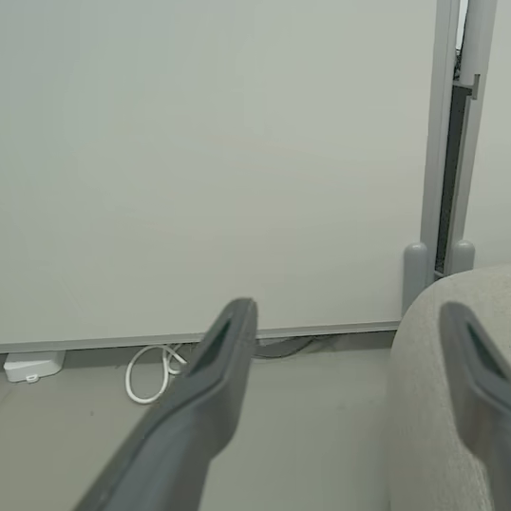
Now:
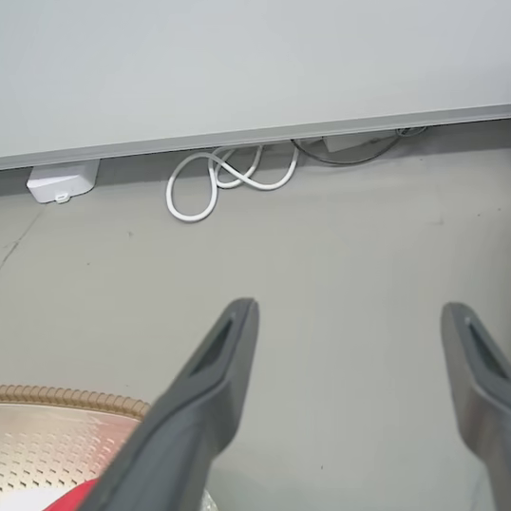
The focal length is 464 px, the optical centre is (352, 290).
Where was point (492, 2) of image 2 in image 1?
[372, 263]
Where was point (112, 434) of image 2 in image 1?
out of view
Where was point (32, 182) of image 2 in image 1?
[8, 365]
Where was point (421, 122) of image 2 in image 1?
[328, 331]
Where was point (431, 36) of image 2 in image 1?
[333, 280]
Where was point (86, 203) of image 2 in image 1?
[53, 384]
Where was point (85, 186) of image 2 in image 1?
[54, 369]
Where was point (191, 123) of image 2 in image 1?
[154, 327]
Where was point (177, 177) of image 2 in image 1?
[134, 363]
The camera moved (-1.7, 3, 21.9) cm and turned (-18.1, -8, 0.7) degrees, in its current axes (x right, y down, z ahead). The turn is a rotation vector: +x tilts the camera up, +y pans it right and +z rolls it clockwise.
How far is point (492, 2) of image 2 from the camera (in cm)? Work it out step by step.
Same point in image 1: (372, 263)
Lens distortion: too large to triangulate
Depth by eye ≈ 50.7 cm
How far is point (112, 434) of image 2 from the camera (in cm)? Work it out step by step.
Same point in image 1: out of view, so can't triangulate
Depth by eye ≈ 32.0 cm
